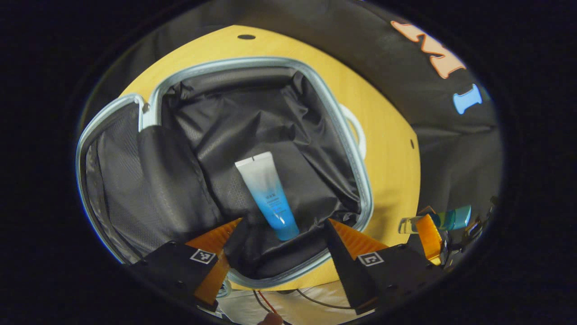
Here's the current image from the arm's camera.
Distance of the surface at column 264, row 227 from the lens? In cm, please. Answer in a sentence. The distance between the lens and the surface at column 264, row 227 is 18.2 cm.
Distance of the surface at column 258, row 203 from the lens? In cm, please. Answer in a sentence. The distance between the lens and the surface at column 258, row 203 is 16.8 cm.
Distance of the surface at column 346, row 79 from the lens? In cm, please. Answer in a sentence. The distance between the lens and the surface at column 346, row 79 is 34.1 cm.
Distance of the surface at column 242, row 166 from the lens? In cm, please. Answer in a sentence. The distance between the lens and the surface at column 242, row 166 is 16.5 cm.
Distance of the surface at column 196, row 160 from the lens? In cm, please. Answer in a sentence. The distance between the lens and the surface at column 196, row 160 is 14.4 cm.
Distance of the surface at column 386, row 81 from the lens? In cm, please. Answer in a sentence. The distance between the lens and the surface at column 386, row 81 is 37.4 cm.
